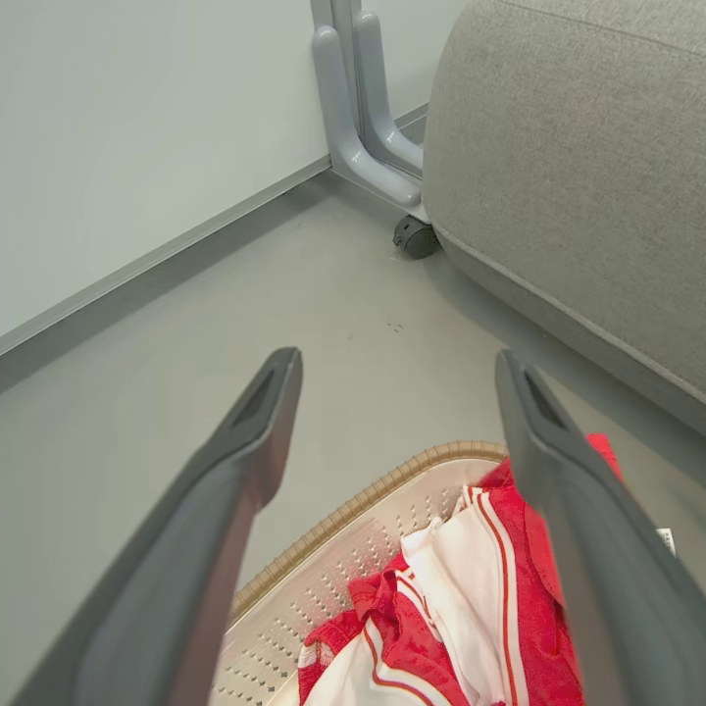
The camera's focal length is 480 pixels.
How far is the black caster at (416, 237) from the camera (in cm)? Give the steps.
Actual size ≈ 6.3 cm
Endpoints: (398, 223), (435, 252)
Size in pixels = √((435 - 398)² + (252 - 223)²) = 47 px
Distance = focal length · actual size / size in pixels = 480 · 6.3 / 47 = 64.3 cm
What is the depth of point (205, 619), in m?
0.061
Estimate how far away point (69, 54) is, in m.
0.407
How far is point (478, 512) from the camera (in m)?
0.328
